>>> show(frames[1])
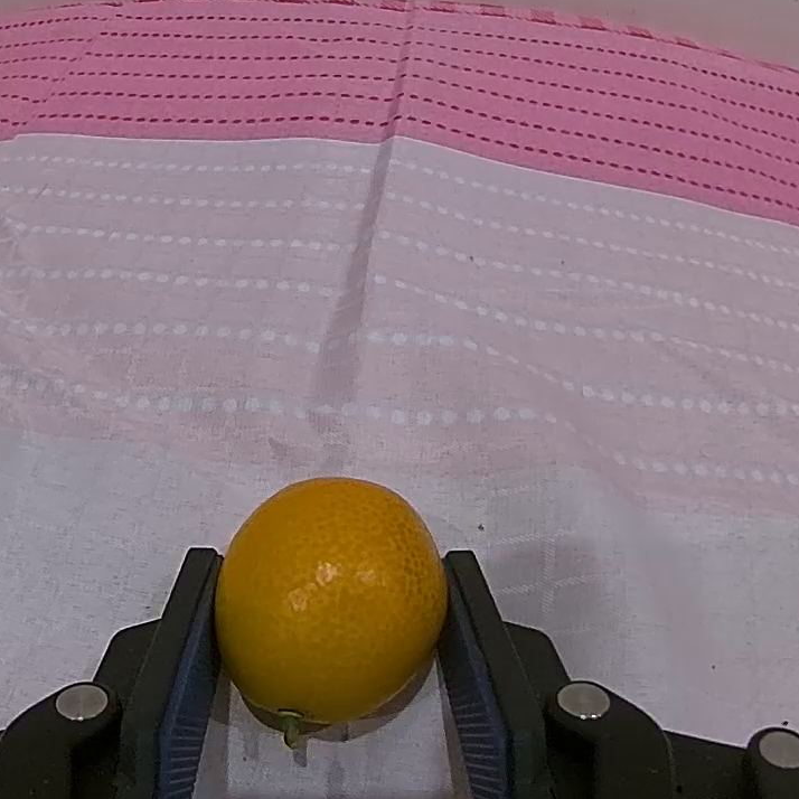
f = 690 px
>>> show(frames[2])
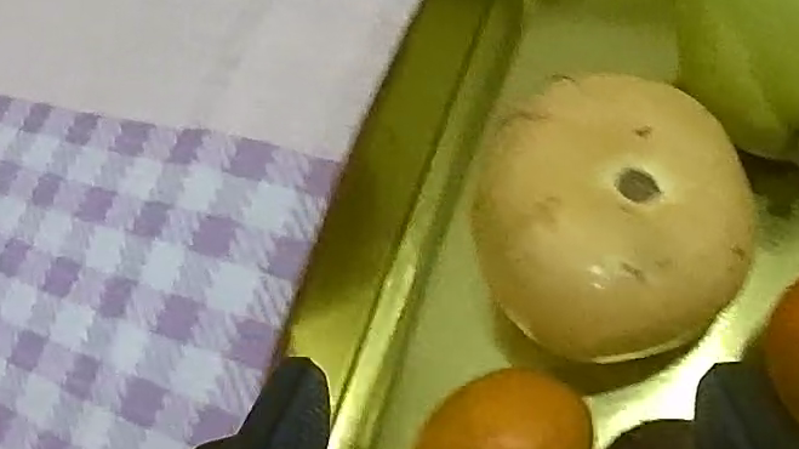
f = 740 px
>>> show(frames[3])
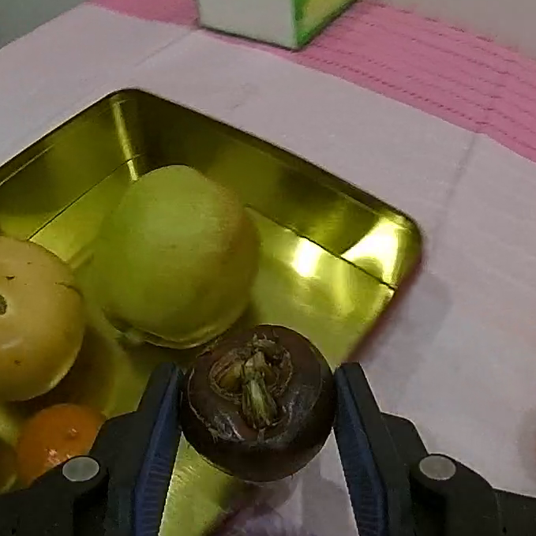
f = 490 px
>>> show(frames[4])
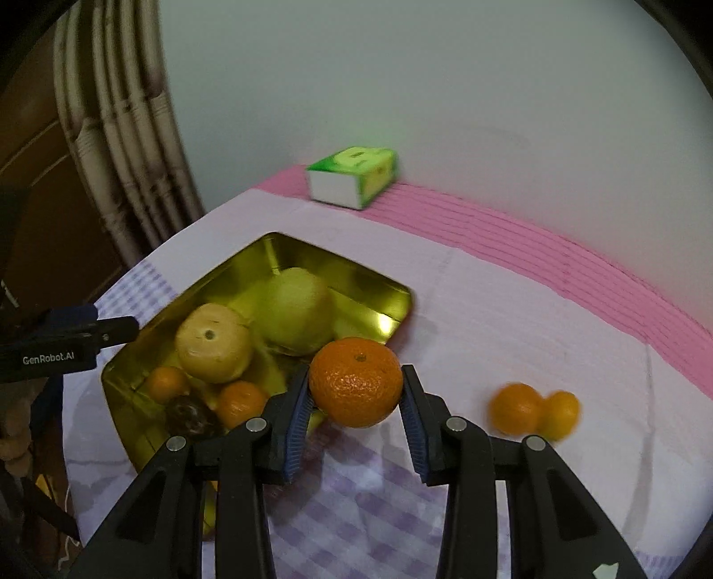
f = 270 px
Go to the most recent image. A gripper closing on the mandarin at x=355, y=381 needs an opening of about 1.4 inches.
